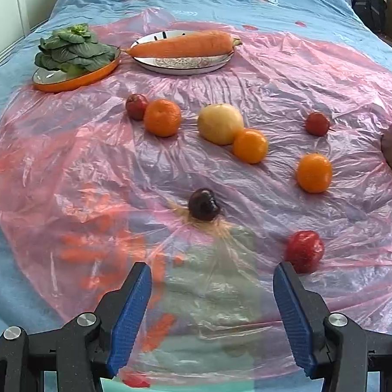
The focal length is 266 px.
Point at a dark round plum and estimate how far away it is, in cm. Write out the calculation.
Position in the image: (203, 204)
Edges: (196, 190), (210, 221)
Span in pixels = √((210 − 196)² + (221 − 190)²) = 34 px
True span ≈ 3.0 cm
Depth = focal length × true span / span in pixels = 266 × 3.0 / 34 = 23.5 cm
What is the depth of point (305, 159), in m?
0.26
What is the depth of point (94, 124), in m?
0.28
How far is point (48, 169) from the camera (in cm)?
23.9
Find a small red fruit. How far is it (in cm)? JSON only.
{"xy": [135, 105], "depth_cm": 30.2}
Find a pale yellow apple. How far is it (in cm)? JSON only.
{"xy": [220, 123], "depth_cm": 28.0}
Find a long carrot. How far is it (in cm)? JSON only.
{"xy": [183, 44], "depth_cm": 39.5}
